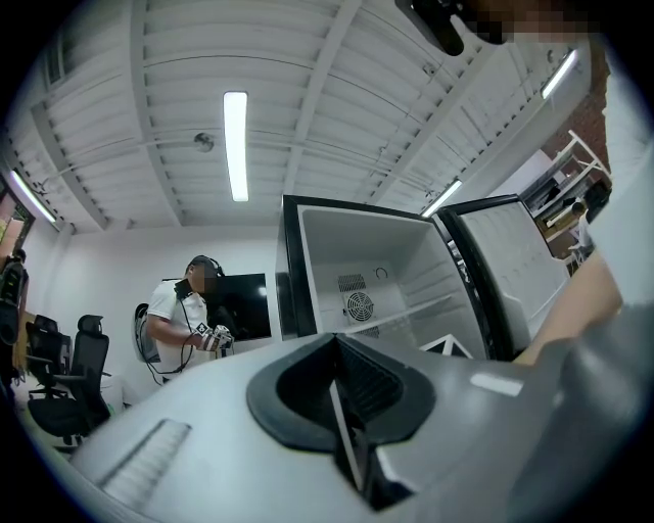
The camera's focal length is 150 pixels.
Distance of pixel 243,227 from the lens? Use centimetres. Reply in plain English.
Seen from the camera, pixel 243,227 lies at a depth of 244.0 cm.
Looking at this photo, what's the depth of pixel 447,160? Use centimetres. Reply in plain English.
The estimated depth of pixel 447,160 from the camera is 203.1 cm.
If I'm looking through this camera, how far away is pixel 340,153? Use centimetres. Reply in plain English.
Seen from the camera, pixel 340,153 lies at a depth of 175.5 cm.
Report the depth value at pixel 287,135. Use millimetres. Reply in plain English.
The camera is separated from pixel 287,135 by 1429 mm.
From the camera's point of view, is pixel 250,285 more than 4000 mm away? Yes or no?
No
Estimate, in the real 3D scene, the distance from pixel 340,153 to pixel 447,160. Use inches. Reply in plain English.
From pixel 340,153 to pixel 447,160 it is 75.4 in.
